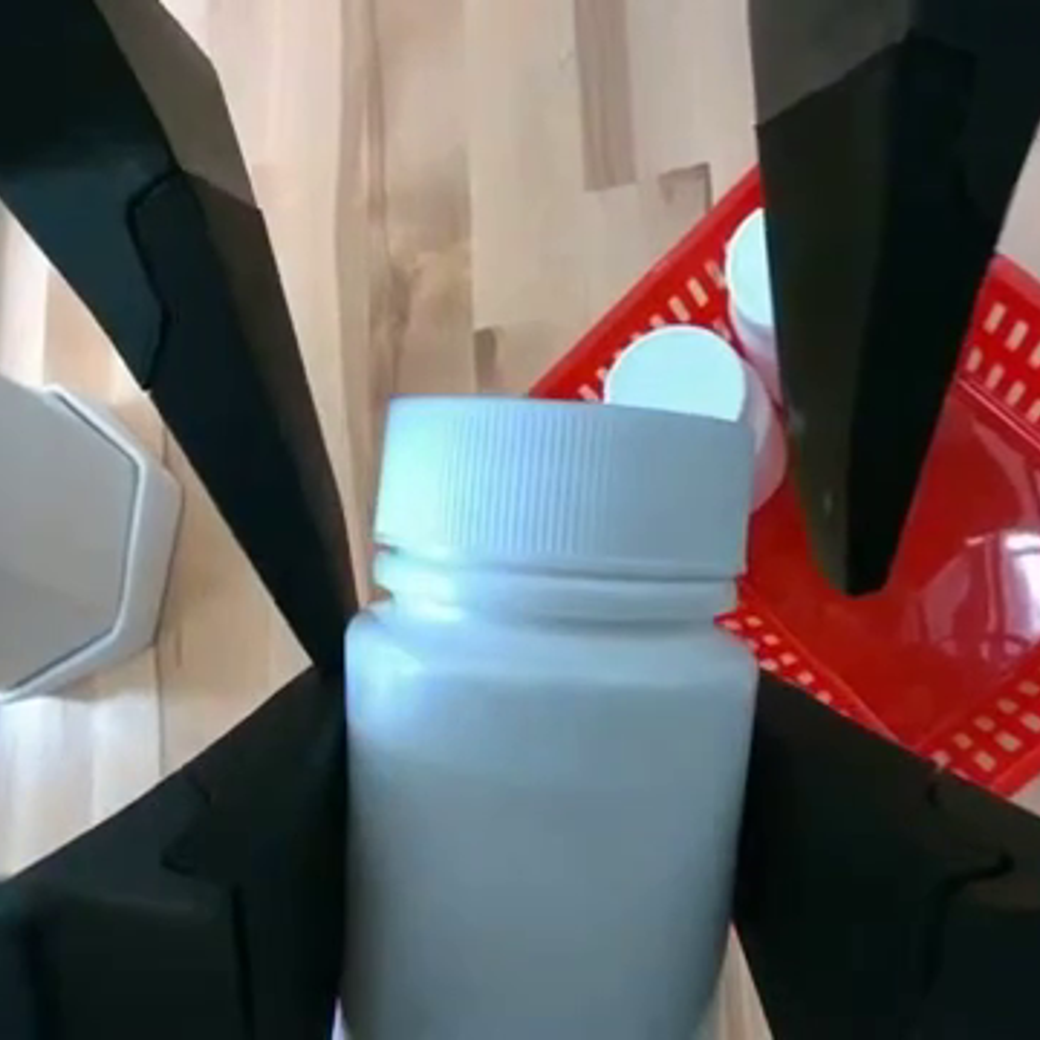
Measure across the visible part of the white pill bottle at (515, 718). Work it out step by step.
True span ≈ 3.6 cm
Opposite edges: (346, 716), (751, 723)
Span in pixels = √((751 − 346)² + (723 − 716)²) = 405 px
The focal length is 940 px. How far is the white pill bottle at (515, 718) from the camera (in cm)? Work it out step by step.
Depth = focal length × true span / span in pixels = 940 × 3.6 / 405 = 8.4 cm
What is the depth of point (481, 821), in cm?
8.0
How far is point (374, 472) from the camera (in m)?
0.36
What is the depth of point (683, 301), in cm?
25.6
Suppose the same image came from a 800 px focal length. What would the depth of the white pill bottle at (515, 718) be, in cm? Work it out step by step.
Depth = focal length × true span / span in pixels = 800 × 3.6 / 405 = 7.1 cm
